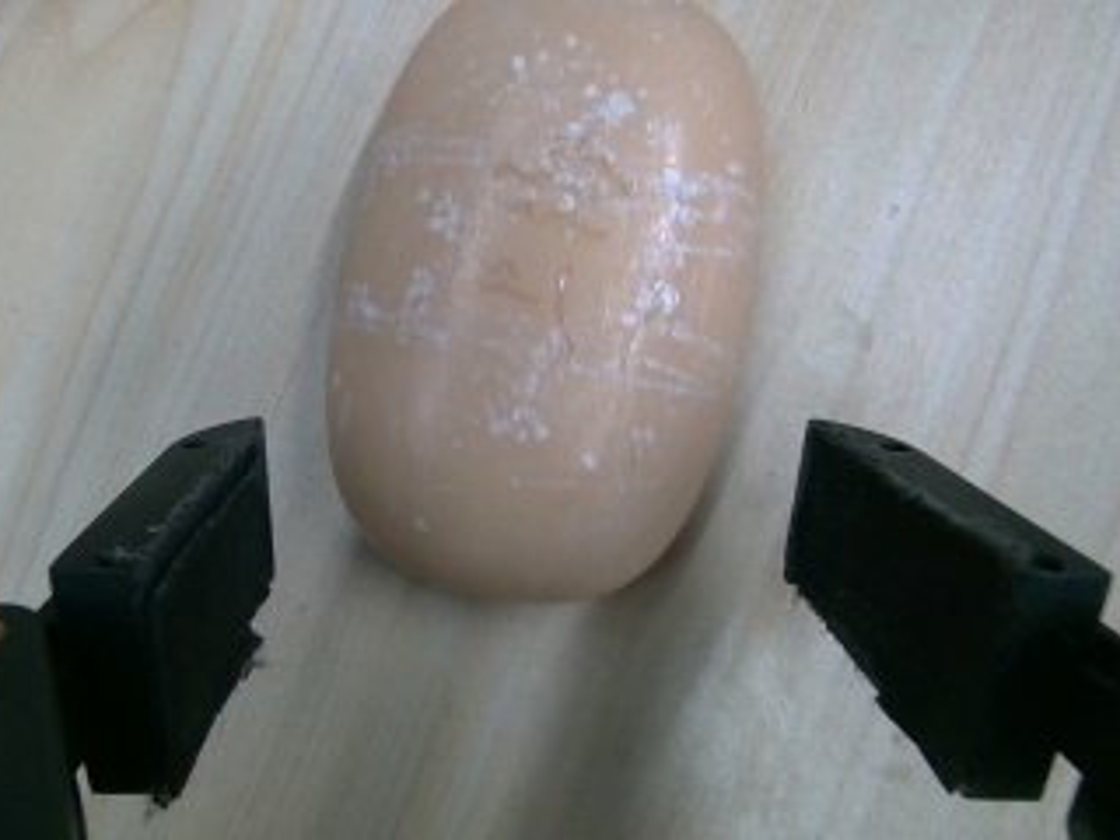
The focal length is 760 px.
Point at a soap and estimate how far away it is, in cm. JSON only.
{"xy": [547, 288], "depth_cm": 9.7}
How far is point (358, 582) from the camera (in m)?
0.124
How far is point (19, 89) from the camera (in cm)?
13.5
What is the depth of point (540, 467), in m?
0.097
